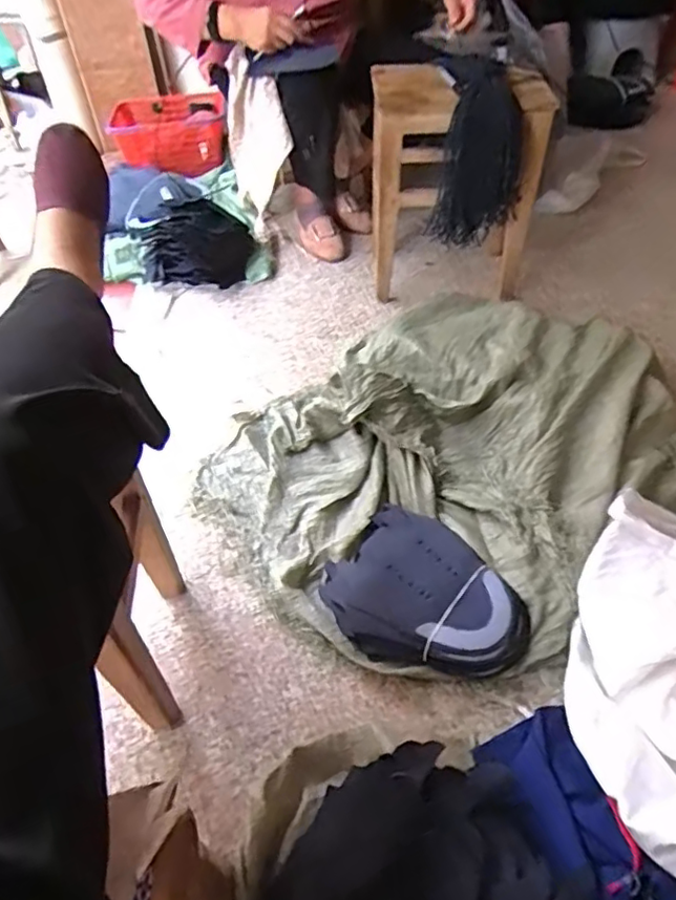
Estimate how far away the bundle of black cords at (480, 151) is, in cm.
116.8
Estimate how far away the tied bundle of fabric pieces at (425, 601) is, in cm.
87.2
